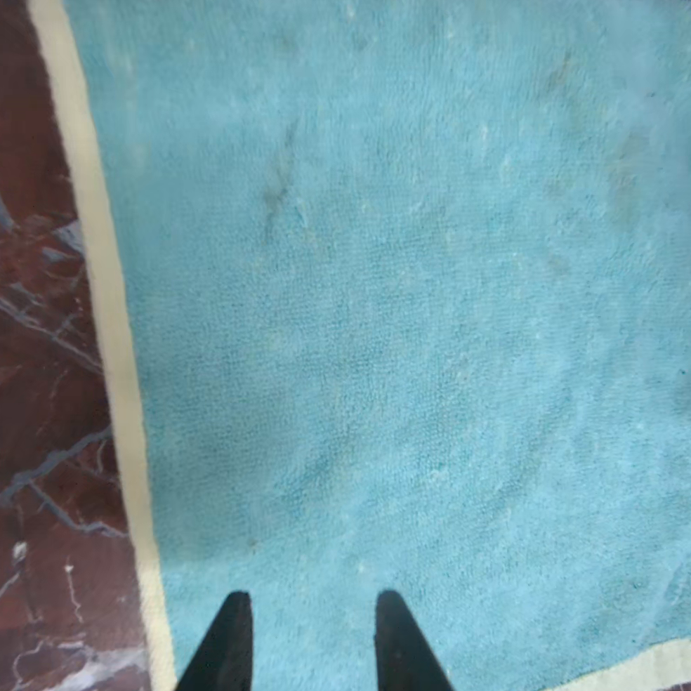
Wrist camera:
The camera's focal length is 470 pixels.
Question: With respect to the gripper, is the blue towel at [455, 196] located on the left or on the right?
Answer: Right

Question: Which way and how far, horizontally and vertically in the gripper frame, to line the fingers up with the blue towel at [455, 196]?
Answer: 4.6 cm right and 6.2 cm up

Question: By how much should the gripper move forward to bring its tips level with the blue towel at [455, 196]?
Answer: About 9.1 cm

